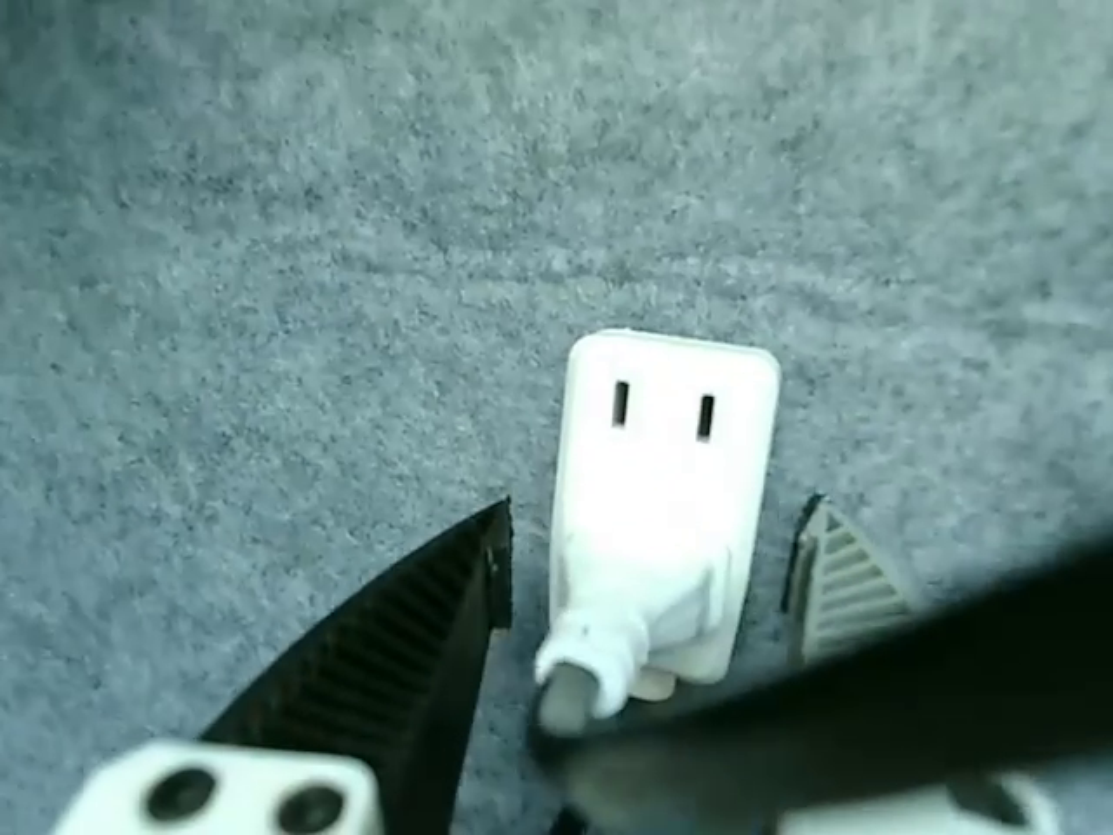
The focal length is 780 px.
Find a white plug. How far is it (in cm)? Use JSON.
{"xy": [666, 434], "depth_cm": 11.2}
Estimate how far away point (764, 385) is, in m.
0.109
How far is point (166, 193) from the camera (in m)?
0.141
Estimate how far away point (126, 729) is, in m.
0.164
